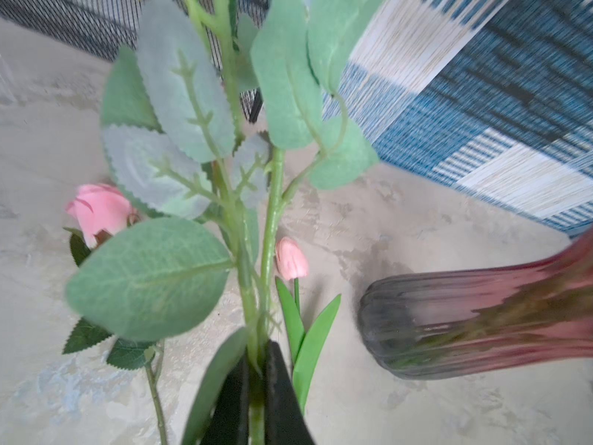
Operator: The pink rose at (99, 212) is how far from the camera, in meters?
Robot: I'd say 0.195 m.
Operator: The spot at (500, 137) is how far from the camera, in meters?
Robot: I'd say 0.457 m.
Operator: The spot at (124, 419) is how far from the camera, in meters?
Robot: I'd say 0.185 m.
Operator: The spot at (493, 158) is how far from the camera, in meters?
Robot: I'd say 0.497 m.
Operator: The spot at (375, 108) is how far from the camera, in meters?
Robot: I'd say 0.405 m.
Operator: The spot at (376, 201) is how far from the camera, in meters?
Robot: I'd say 0.416 m.
